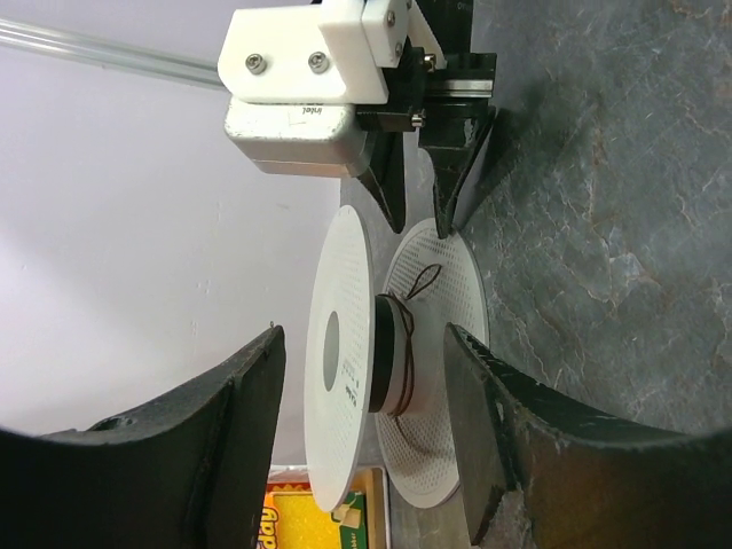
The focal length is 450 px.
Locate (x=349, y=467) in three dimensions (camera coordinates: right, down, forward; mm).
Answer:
(-8, 95, 222)

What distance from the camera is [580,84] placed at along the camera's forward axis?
0.19m

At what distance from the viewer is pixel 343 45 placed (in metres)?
0.11

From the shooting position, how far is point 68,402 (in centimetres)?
51.6

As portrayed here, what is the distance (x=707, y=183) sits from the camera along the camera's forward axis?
0.13 metres

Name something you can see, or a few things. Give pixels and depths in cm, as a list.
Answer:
- spool (338, 378): 27.5 cm

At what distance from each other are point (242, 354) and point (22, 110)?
0.73 m

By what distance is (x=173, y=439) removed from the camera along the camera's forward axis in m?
0.06

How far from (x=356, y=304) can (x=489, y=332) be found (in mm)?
72

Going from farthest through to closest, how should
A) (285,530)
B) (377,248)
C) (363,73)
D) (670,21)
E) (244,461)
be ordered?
(377,248) > (285,530) > (670,21) > (363,73) > (244,461)

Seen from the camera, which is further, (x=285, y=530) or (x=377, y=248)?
(x=377, y=248)

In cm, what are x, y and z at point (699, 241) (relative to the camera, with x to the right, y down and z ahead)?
(9.8, -1.0, 12.9)

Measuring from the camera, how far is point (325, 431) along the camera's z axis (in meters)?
0.29

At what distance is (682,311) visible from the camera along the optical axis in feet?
0.43

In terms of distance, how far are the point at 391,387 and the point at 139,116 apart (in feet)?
2.04

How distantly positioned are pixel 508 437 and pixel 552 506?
1.9 centimetres

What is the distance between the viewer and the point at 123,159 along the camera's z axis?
0.65 meters

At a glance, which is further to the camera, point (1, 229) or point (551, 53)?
point (1, 229)
